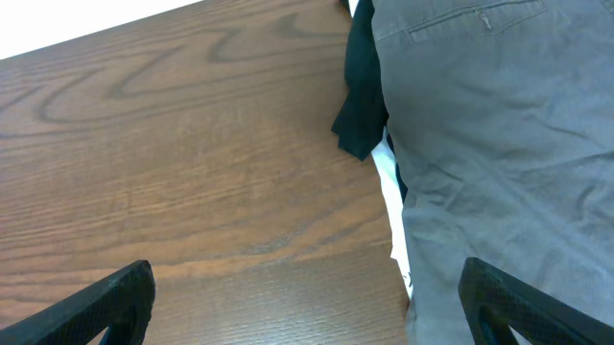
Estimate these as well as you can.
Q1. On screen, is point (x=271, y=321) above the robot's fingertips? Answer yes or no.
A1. no

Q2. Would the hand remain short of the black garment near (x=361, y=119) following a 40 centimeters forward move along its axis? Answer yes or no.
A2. no

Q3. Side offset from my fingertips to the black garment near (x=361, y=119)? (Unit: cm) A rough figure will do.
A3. right 5 centimeters

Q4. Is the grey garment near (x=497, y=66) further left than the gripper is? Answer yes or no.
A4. no

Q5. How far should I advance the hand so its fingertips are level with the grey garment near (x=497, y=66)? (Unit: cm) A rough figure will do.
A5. 21 centimeters

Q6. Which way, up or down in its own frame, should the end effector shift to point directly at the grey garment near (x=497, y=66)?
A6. up

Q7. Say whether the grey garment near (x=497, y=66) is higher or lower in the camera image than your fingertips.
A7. higher

